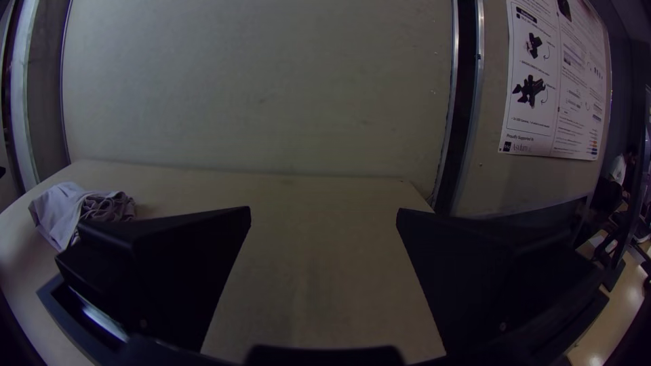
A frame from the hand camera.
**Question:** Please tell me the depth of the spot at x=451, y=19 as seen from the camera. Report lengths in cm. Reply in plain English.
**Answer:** The scene depth at the spot at x=451, y=19 is 49.1 cm.

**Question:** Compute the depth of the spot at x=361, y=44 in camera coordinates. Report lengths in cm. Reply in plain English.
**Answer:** From the look of it, the spot at x=361, y=44 is 51.6 cm from the camera.

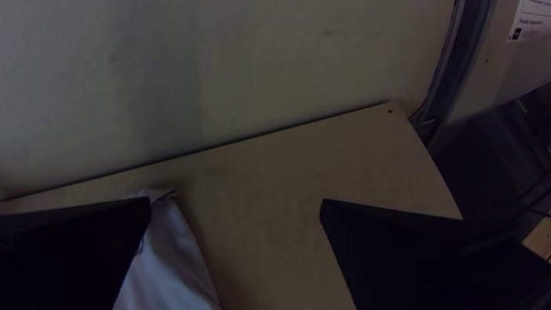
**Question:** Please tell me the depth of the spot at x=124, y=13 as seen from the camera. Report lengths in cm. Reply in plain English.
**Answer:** The scene depth at the spot at x=124, y=13 is 21.8 cm.

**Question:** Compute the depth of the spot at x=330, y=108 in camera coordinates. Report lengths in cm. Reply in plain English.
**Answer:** From the look of it, the spot at x=330, y=108 is 41.7 cm from the camera.

